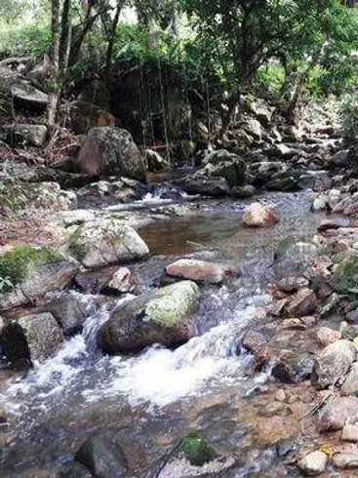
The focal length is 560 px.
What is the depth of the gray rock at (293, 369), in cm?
421.1
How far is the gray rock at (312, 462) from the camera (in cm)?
318.6
